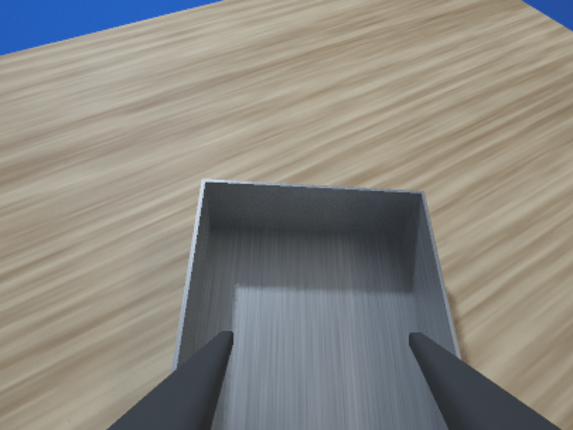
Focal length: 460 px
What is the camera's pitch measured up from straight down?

38°.

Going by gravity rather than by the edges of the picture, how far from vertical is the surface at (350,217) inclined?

0°.

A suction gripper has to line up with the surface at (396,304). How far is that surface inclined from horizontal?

0°.

